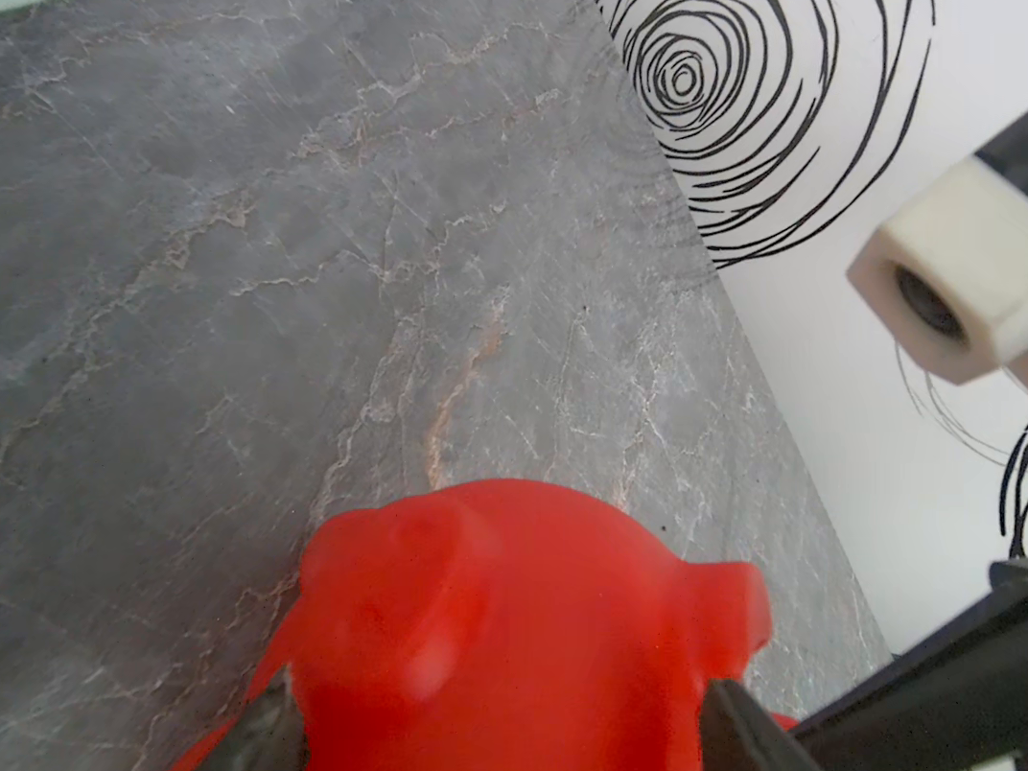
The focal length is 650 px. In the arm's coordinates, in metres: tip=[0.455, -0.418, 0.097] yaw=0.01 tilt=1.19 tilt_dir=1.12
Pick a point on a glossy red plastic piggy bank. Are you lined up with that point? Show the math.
Glossy red plastic piggy bank: pixel (506, 646)
Where the gripper would land if it went straight down: (474, 704)
Gap right in the picture ~ 0.006 m
Gap up in the picture ~ 0.008 m
Picture right, in the arm's axes = (cos(yaw), sin(yaw)) = (cos(0.01), sin(0.01)) = (1.000, 0.010)
Picture up, in the arm's axes = (-sin(yaw), cos(yaw)) = (-0.010, 1.000)
Move = gap right * picture right + gap up * picture up = 0.006 * (1.000, 0.010) + 0.008 * (-0.010, 1.000) = (0.006, 0.008) m
Target = tip + move = (0.455, -0.418) + (0.006, 0.008) = (0.461, -0.410) m
Length of the move = sqrt(0.006**2 + 0.008**2) = 0.010 m
Lined up (within 0.02 m)? 0.010 < 0.02, so yes
